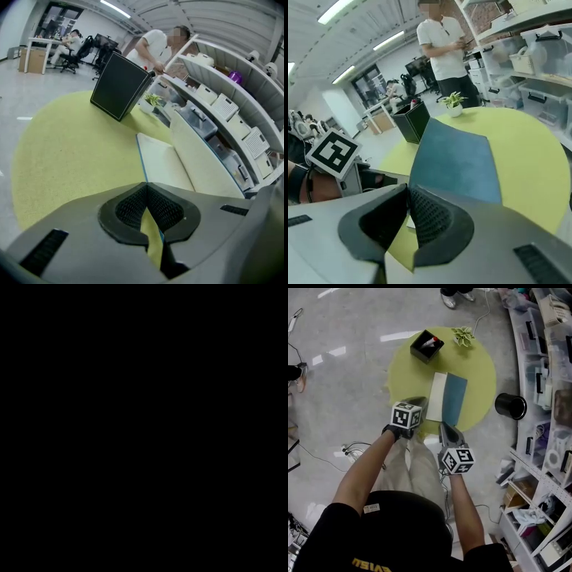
Prompt: depth of the point at (382, 138)
Options: 4.7 feet | 2.6 feet | 8.5 feet
Response: 8.5 feet

Prompt: The point at (484, 67): more than 4 feet from the lens or not?
Options: No | Yes
Response: Yes

Prompt: Say the depth of the point at (501, 177).
Options: 1.0 feet | 0.6 feet | 1.7 feet
Response: 0.6 feet

